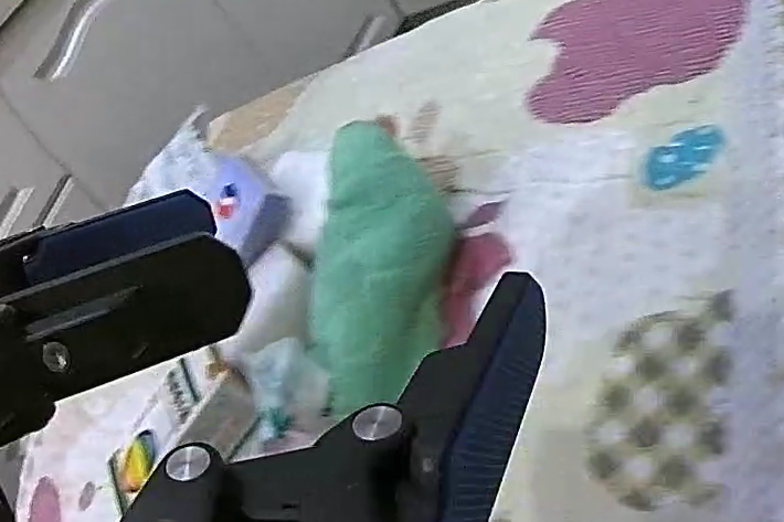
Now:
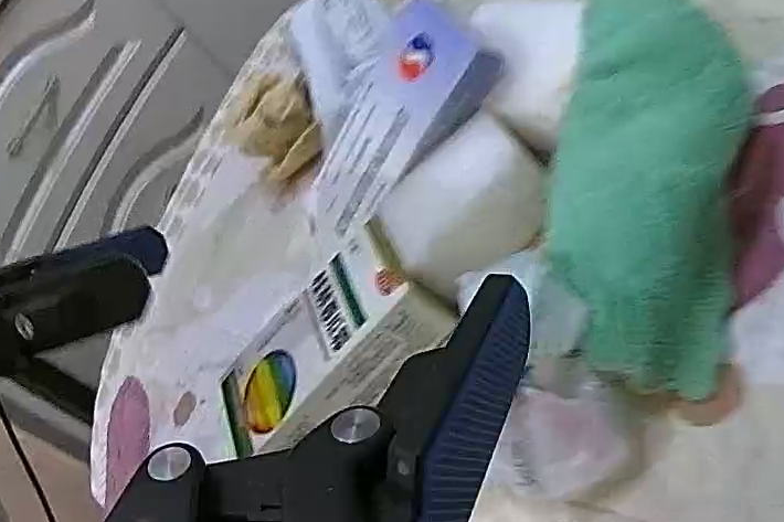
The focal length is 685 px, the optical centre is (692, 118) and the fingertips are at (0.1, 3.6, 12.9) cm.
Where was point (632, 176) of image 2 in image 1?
[355, 281]
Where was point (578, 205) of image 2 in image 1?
[325, 305]
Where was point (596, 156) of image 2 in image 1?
[335, 268]
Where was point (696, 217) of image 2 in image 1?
[395, 309]
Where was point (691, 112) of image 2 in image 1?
[390, 232]
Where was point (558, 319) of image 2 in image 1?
[312, 385]
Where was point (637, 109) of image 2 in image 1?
[359, 232]
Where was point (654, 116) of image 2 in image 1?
[368, 237]
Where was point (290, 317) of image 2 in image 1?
[153, 405]
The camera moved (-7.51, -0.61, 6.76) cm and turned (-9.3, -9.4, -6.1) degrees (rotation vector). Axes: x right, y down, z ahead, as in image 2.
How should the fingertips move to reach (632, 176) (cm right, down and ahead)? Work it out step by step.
Same point in image 1: (355, 281)
Lens distortion: too large to triangulate
Estimated depth ≈ 18.8 cm
Right of the camera = (x - centre x) · depth / focal length = (632 - 692) · 18.8 / 685 = -1.6 cm
Down from the camera = (y - centre y) · depth / focal length = (176 - 118) · 18.8 / 685 = 1.6 cm
Offset = (right, down, depth) - fingertips = (-1.6, 1.6, 18.8) - (0.1, 3.6, 12.9) = (-1.7, -2.0, 5.9) cm
If I closed now, would that point be between the fingertips? no
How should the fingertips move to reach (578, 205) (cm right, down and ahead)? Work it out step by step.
Same point in image 1: (325, 305)
Lens distortion: too large to triangulate
Estimated depth ≈ 19.2 cm
Right of the camera = (x - centre x) · depth / focal length = (578 - 692) · 19.2 / 685 = -3.2 cm
Down from the camera = (y - centre y) · depth / focal length = (205 - 118) · 19.2 / 685 = 2.4 cm
Offset = (right, down, depth) - fingertips = (-3.2, 2.4, 19.2) - (0.1, 3.6, 12.9) = (-3.3, -1.2, 6.3) cm
If I closed now, would that point be between the fingertips? no
